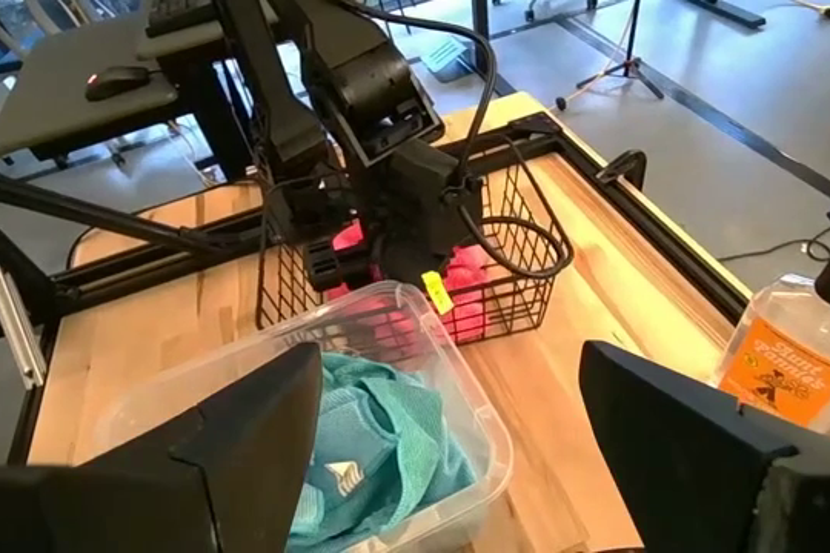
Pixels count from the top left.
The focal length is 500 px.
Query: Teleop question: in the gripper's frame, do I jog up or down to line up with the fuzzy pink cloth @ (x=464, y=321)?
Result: down
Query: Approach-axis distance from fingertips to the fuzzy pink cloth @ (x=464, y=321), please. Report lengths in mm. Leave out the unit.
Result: 369
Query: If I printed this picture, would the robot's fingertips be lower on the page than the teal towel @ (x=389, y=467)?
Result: no
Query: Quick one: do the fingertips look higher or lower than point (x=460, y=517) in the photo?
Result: higher
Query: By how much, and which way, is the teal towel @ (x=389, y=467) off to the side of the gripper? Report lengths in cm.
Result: left 2.4
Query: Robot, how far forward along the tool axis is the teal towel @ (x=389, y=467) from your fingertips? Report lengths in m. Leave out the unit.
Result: 0.145
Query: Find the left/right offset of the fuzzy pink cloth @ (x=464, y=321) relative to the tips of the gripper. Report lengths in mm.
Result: right 44
